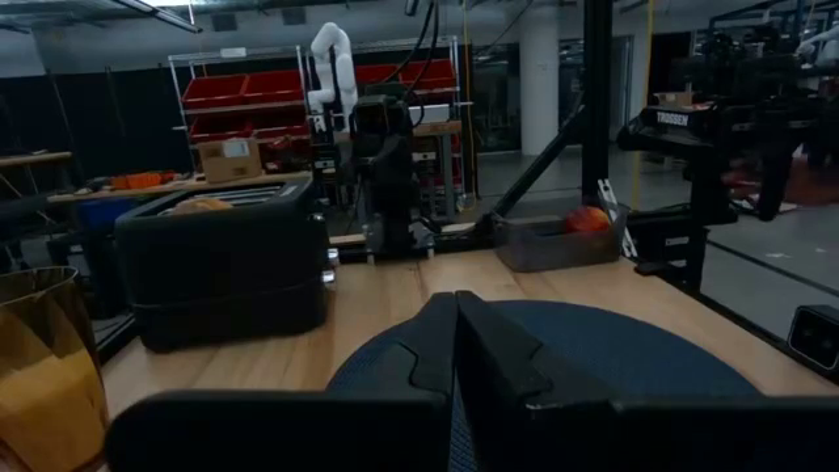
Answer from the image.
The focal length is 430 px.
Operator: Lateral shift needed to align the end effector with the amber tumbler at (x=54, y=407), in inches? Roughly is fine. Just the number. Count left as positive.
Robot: 12
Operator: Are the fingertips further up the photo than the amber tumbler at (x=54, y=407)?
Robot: yes
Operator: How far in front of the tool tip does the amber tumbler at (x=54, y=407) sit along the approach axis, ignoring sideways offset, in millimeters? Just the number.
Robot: 170
